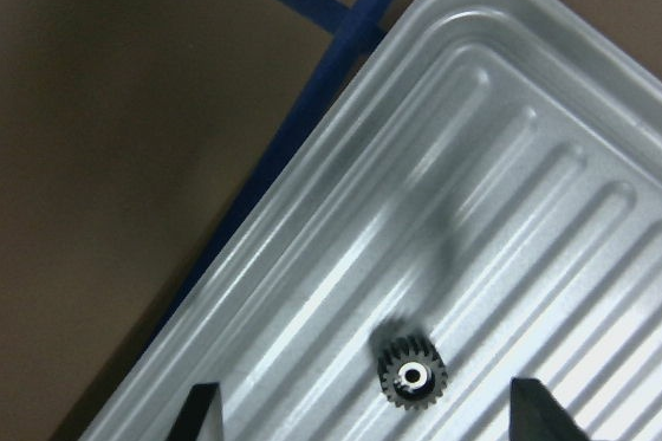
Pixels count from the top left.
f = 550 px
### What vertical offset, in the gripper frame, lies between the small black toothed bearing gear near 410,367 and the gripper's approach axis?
up by 5 mm

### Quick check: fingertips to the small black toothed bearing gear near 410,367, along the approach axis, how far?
about 16 mm

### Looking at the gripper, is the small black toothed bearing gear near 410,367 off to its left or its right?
right

